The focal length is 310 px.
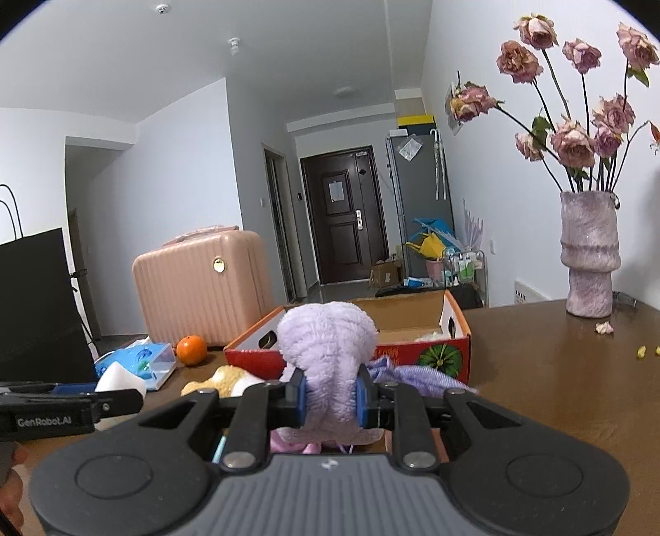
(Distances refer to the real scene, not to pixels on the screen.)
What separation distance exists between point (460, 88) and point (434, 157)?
273.0 centimetres

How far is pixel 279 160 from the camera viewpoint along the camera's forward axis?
3965 millimetres

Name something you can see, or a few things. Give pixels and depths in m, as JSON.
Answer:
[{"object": "brown counter", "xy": [557, 371], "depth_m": 0.320}, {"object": "red cardboard box", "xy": [449, 355], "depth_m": 0.339}, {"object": "yellow plush toy", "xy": [224, 377], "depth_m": 0.364}]

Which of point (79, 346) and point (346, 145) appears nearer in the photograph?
point (79, 346)

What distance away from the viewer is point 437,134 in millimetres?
2632

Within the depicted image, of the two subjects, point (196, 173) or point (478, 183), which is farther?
point (196, 173)

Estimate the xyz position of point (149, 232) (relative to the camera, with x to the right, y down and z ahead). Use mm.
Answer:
(-2065, -742, 2989)

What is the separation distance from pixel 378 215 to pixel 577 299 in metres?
4.431

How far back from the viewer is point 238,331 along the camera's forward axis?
59.4 centimetres

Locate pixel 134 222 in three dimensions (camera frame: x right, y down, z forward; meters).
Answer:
(-2.319, -0.887, 3.000)

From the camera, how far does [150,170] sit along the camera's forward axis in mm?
2804

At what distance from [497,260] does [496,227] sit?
7.99 inches

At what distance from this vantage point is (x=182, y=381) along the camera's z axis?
0.490 meters

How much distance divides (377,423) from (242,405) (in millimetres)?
45

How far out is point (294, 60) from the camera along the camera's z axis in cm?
237.2

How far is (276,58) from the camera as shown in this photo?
225.1 cm

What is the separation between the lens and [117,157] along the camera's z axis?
2843 millimetres

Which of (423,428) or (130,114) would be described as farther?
(130,114)
